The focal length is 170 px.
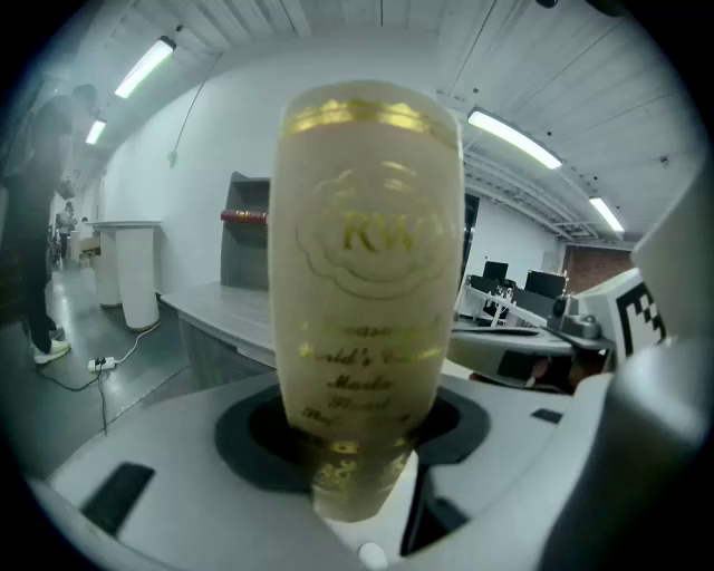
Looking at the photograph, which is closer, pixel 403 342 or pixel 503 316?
pixel 403 342

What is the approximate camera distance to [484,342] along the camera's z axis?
0.102 metres

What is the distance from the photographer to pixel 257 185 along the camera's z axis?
0.675 m

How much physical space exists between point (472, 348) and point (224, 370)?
1.035 meters

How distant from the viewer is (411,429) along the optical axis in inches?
2.34

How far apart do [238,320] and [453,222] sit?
0.658 m

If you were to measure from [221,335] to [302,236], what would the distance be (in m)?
0.602

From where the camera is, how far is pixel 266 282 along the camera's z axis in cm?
87.6

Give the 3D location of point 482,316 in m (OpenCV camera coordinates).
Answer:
(2.510, 0.609, 2.903)

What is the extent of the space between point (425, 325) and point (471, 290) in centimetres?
324.4

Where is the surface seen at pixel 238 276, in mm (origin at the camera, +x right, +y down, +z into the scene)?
(-704, -59, 874)

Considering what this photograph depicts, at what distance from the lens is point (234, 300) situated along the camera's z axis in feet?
2.112

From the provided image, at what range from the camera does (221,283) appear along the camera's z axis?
0.757 metres

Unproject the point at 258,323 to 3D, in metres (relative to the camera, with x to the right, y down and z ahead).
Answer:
(-0.343, 0.132, 0.526)

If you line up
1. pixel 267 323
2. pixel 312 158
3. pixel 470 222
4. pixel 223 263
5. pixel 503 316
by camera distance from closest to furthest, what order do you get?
1. pixel 312 158
2. pixel 267 323
3. pixel 223 263
4. pixel 503 316
5. pixel 470 222

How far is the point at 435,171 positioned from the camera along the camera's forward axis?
4.4 cm

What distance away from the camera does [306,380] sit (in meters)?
0.052

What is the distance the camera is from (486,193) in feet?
8.904

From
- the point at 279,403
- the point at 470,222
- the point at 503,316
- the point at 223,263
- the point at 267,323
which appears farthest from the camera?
the point at 470,222

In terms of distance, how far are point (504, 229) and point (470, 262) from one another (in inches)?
46.66

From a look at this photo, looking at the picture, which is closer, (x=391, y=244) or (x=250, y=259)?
(x=391, y=244)

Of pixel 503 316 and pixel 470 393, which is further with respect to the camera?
pixel 503 316

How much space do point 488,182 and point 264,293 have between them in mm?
4096
